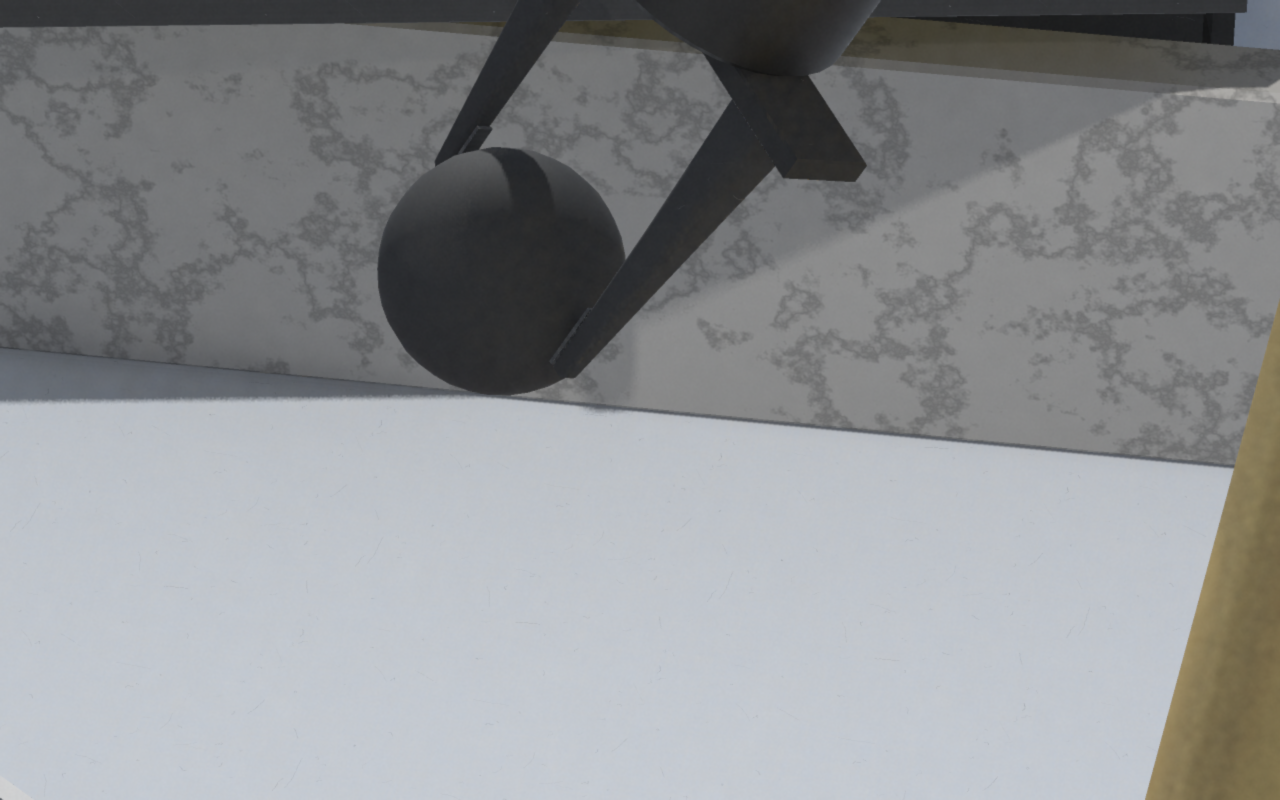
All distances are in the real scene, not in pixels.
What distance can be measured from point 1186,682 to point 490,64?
0.260m

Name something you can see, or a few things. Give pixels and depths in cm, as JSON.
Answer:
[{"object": "ball", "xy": [495, 267], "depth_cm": 122.2}]

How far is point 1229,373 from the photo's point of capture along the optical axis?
10.058 ft

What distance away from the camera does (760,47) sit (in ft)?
3.842

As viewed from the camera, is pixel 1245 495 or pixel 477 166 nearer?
pixel 1245 495

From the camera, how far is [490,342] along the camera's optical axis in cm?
122.7

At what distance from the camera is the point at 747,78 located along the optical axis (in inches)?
46.28

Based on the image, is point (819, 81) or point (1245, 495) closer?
point (1245, 495)

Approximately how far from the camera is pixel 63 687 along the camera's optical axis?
2954 mm

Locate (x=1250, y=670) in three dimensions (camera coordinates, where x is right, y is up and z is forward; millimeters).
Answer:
(117, -52, 1045)

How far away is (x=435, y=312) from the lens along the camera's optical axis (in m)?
1.227

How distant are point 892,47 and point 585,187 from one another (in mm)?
1774

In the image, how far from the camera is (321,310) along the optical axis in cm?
315.4

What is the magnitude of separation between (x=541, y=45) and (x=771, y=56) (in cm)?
8.5

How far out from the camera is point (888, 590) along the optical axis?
3015mm

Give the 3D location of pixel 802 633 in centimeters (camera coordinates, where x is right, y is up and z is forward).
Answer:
(8.9, -12.7, 298.5)

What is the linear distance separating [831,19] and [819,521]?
1903 mm

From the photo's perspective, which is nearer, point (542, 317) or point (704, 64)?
point (542, 317)
